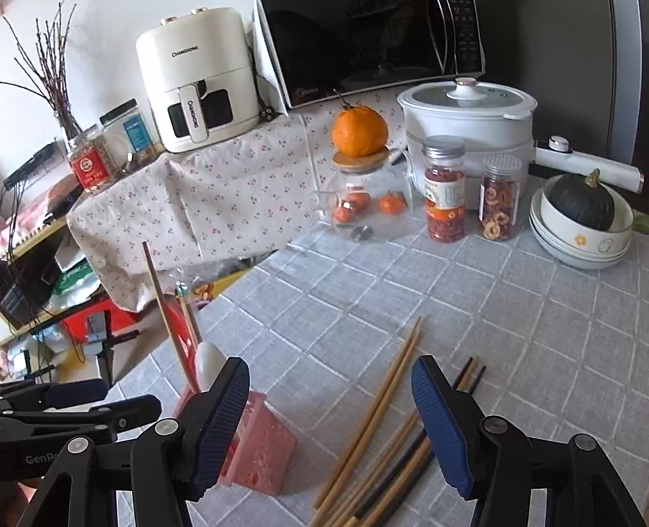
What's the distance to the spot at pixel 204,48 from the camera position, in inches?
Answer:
It's about 19.5 in away.
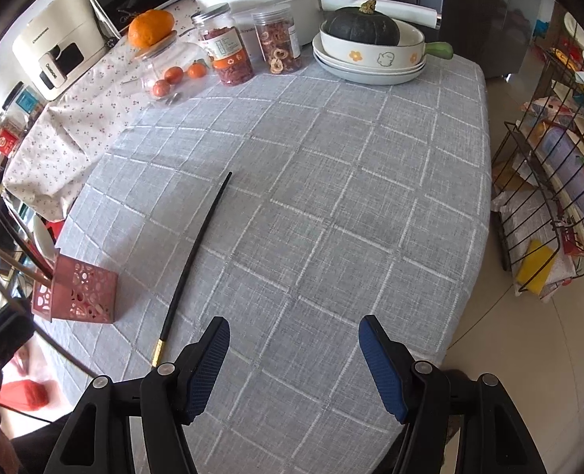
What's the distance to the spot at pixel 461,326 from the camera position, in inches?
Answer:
It's about 15.0 in away.
